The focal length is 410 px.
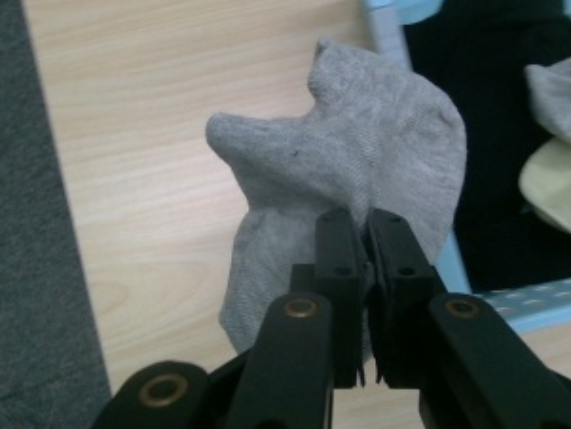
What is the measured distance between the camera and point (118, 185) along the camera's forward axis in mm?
250

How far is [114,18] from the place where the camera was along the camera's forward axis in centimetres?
25.5

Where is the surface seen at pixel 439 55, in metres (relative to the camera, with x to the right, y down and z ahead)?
(0.089, -0.092, 0.231)

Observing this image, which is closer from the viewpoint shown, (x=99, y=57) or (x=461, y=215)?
(x=461, y=215)

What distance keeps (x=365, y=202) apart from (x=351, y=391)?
165 millimetres

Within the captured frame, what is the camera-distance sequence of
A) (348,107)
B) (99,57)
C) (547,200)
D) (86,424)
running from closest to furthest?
(348,107) → (547,200) → (99,57) → (86,424)

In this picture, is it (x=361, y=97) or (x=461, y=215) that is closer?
(x=361, y=97)

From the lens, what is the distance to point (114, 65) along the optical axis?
0.832ft

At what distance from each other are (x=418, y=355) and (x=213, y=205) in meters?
0.185

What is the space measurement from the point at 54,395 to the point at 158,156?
0.839m

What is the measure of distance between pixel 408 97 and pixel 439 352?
0.089 m

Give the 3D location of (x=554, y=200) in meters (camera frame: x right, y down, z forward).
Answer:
(0.156, -0.008, 0.225)

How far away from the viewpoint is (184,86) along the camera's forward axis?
25.2cm

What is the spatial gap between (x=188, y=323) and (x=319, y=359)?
0.201 metres

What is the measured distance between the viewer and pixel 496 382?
0.052 meters

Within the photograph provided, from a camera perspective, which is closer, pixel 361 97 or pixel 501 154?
pixel 361 97

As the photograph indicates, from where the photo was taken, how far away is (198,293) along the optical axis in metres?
0.246

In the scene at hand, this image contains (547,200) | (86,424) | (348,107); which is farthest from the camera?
(86,424)

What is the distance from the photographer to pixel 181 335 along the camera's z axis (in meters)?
0.245

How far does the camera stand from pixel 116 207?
0.249 meters

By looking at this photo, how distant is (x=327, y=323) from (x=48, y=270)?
95.7cm

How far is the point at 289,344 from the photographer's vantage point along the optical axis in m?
0.062

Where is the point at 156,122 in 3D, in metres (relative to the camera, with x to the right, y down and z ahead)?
(-0.076, -0.055, 0.251)
